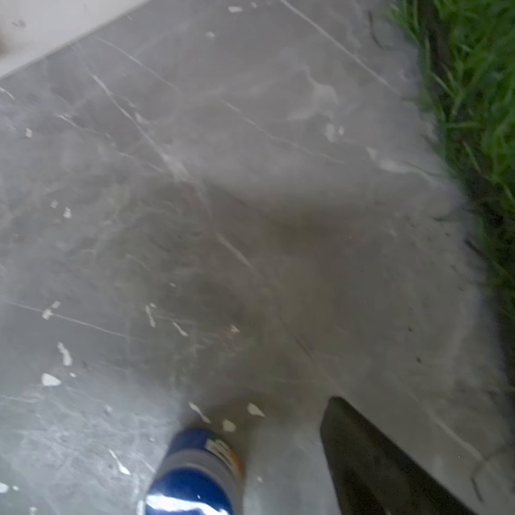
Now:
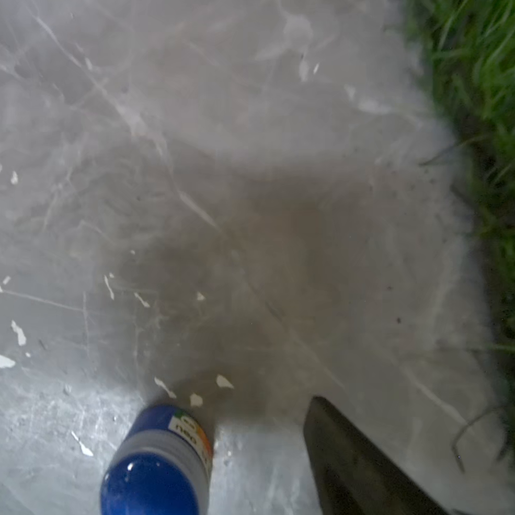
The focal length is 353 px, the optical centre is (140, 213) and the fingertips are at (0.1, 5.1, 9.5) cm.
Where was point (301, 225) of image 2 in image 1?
[327, 267]
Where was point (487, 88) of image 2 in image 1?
[494, 156]
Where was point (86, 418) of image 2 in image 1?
[124, 437]
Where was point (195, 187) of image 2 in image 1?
[231, 229]
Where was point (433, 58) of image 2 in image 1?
[446, 127]
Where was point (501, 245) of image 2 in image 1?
[511, 295]
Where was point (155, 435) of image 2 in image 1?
[195, 453]
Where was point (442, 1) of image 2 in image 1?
[452, 80]
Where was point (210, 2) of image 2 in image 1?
[247, 70]
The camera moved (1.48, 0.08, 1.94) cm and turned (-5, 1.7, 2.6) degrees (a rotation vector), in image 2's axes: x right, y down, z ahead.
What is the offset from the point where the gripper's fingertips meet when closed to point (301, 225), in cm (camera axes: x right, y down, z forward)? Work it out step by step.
Match in image 1: (327, 267)
Lens distortion: small
Corrected for the turn = (327, 267) rotated by (5, -1.7, -2.6) degrees = (314, 227)
Shift in x = 314 − 301 = 13 px
Pixels from centre = 314 − 140 = 174 px
Depth = (focal length × move right − pixels from centre × move ahead) ÷ shift = (353 × 1.48 − 174 × 1.94) ÷ 13 = (522.44 − 337.56) ÷ 13 = 184.88 ÷ 13 = 14.2 cm
Right of the camera = (x − centre x) × depth ÷ focal length = (301 − 140) × 14.2 ÷ 353 = 6.5 cm
Down from the camera = (y − centre y) × depth ÷ focal length = (225 − 213) × 14.2 ÷ 353 = 0.5 cm
Offset = (right, down, depth) − fingertips = (6.5, 0.5, 14.2) − (0.1, 5.1, 9.5) = (6.4, -4.6, 4.7) cm
Between the fingers? no
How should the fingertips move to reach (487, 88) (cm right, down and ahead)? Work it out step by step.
Match in image 1: (494, 156)
Lens distortion: small, but non-square pixels can throw off triangulation
Depth by eye ≈ 11.7 cm
Right of the camera ≈ 11.5 cm
Down from the camera ≈ -3.9 cm
Offset = (right, down, depth) − fingertips = (11.5, -3.9, 11.7) − (0.1, 5.1, 9.5) = (11.4, -9.0, 2.2) cm
Between the fingers? no
